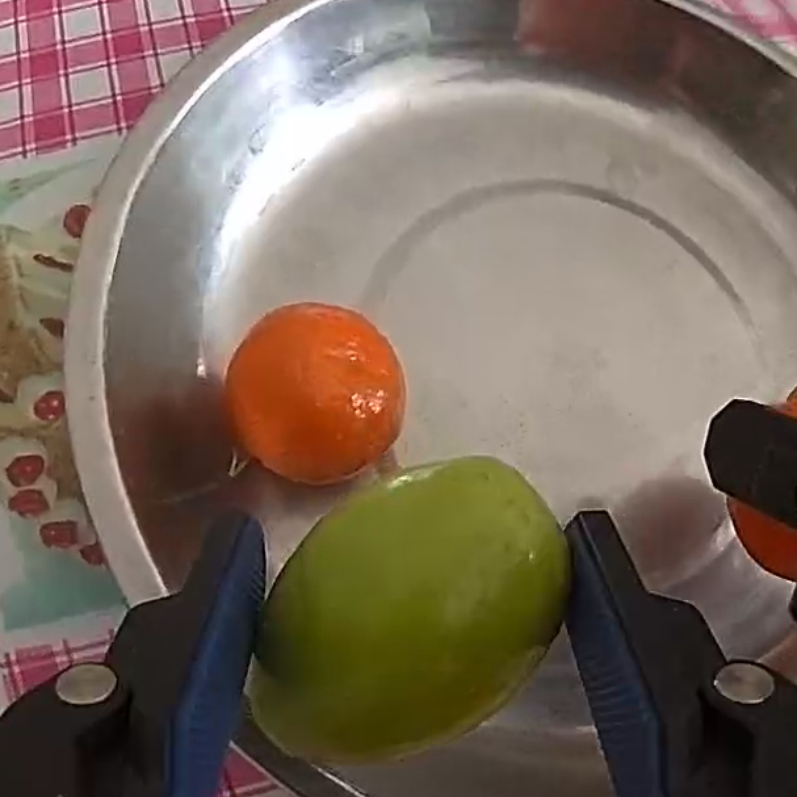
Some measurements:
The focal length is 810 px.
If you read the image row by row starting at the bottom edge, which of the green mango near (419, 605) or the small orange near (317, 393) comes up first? The green mango.
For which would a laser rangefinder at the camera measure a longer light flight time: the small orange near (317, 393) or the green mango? The small orange.
